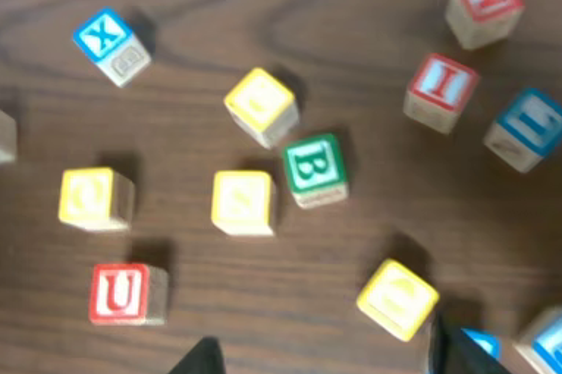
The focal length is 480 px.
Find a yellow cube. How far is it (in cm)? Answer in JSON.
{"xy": [399, 297], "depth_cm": 23.8}
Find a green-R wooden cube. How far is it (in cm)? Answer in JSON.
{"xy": [314, 167], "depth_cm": 26.0}
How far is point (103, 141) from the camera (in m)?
0.311
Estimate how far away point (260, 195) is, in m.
0.259
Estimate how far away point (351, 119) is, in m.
0.298
